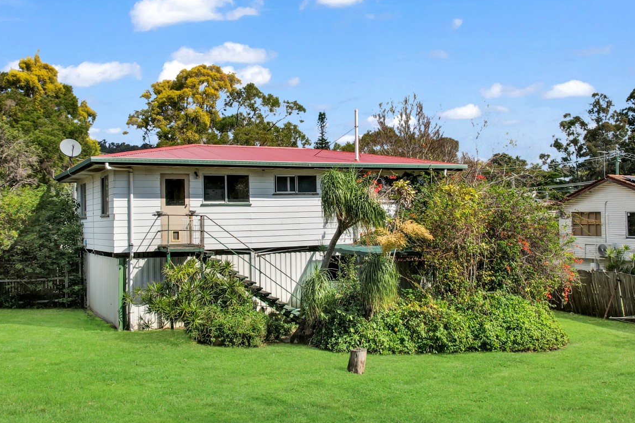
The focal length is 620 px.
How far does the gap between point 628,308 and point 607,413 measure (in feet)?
37.1

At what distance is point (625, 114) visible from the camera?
54.9m

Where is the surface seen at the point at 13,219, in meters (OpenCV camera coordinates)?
(-10.93, 0.29, 22.19)

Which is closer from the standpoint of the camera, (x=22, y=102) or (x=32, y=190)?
(x=32, y=190)

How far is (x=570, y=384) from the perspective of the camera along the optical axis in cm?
1103

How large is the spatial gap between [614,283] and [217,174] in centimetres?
1283

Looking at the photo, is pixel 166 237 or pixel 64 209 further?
pixel 64 209

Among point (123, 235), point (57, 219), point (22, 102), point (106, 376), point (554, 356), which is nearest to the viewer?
point (106, 376)

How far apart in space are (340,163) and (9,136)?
15790 millimetres

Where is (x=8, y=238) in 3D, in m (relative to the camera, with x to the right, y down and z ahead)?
(-10.72, 0.94, 21.41)

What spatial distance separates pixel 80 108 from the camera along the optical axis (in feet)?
152

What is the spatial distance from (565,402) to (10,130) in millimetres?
25261

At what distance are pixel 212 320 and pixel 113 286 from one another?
4118 mm

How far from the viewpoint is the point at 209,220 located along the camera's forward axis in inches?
680

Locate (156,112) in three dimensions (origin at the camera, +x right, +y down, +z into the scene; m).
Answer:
(-11.43, -7.01, 43.47)

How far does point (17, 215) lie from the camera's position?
22.2 meters

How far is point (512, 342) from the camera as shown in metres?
14.4

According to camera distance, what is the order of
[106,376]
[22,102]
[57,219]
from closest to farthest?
[106,376] → [57,219] → [22,102]

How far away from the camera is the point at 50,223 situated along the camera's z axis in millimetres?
21995

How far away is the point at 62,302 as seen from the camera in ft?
69.7

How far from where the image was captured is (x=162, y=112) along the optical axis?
43.7 metres

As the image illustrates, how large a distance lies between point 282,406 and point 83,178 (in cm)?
1355

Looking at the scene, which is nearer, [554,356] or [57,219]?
[554,356]
